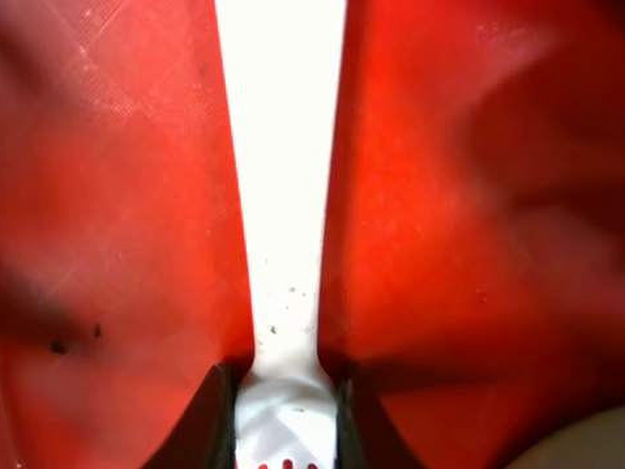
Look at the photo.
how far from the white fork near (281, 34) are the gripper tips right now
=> about 7.2 centimeters
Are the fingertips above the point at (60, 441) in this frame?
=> yes
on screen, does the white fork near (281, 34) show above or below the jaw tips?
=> above
